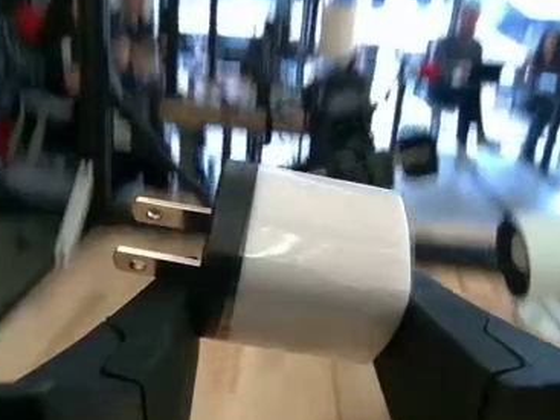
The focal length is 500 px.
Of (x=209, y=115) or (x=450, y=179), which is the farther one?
(x=450, y=179)

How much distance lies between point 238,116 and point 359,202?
1668mm

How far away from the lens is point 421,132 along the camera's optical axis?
601mm

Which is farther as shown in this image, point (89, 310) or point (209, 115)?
point (209, 115)

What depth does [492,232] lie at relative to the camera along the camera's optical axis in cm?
89.8

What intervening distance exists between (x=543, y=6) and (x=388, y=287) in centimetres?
429.4

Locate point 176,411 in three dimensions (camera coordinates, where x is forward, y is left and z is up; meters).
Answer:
(0.079, 0.017, -0.032)

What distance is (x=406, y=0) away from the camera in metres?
3.529

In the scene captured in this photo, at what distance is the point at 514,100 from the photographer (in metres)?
3.878

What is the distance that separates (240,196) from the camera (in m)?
0.092

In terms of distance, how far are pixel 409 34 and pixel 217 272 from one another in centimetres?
387.6

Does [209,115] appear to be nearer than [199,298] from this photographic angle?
No

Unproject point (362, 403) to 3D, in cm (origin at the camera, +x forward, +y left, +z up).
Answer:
(49.9, -8.0, -19.0)

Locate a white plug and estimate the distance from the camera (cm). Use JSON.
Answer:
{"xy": [299, 266], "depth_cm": 8.5}

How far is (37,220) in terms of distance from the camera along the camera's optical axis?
0.791 metres

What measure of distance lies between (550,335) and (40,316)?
0.611 m

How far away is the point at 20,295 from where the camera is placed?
59.2cm

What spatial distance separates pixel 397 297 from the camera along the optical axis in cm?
8.6
